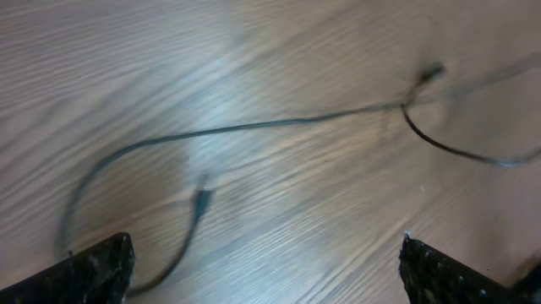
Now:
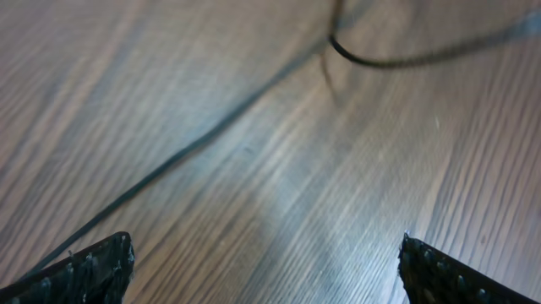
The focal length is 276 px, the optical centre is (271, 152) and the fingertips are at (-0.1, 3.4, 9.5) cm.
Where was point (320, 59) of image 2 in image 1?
[387, 115]
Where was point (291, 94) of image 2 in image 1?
[361, 124]
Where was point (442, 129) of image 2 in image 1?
[423, 194]
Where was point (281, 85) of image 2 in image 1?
[359, 115]
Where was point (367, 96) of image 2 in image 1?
[398, 151]
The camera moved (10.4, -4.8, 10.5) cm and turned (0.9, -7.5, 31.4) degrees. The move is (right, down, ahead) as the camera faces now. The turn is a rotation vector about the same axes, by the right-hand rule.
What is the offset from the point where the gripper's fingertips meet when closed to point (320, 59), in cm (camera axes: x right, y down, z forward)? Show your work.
In image 1: (387, 115)
Lens distortion: small
With the camera's turn undone = (387, 115) rotated by (-0.9, 7.5, -31.4) degrees = (392, 49)
Disparity in x = 392 - 320 = 72 px
Pixels from centre = 392 - 271 = 121 px
Depth = (focal length · move right - pixels from centre · move ahead) / disparity = (276 · 10.4 - 121 · 10.5) / 72 = (2870.4 - 1270.5) / 72 = 1599.9 / 72 = 22.2 cm
Right of the camera = (x - centre x) · depth / focal length = (320 - 271) · 22.2 / 276 = 3.9 cm
Down from the camera = (y - centre y) · depth / focal length = (59 - 152) · 22.2 / 276 = -7.5 cm
Offset = (right, down, depth) - fingertips = (3.9, -7.5, 22.2) - (-0.1, 3.4, 9.5) = (4.0, -10.9, 12.7) cm
Between the fingers? no
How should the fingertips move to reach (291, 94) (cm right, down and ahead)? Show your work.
In image 1: (361, 124)
Lens distortion: small
With the camera's turn undone = (361, 124) rotated by (-0.9, 7.5, -31.4) degrees = (372, 72)
Disparity in x = 372 - 291 = 81 px
Pixels from centre = 372 - 271 = 101 px
Depth = (focal length · move right - pixels from centre · move ahead) / disparity = (276 · 10.4 - 101 · 10.5) / 81 = (2870.4 - 1060.5) / 81 = 1809.9 / 81 = 22.3 cm
Right of the camera = (x - centre x) · depth / focal length = (291 - 271) · 22.3 / 276 = 1.6 cm
Down from the camera = (y - centre y) · depth / focal length = (94 - 152) · 22.3 / 276 = -4.7 cm
Offset = (right, down, depth) - fingertips = (1.6, -4.7, 22.3) - (-0.1, 3.4, 9.5) = (1.7, -8.1, 12.8) cm
Between the fingers? no
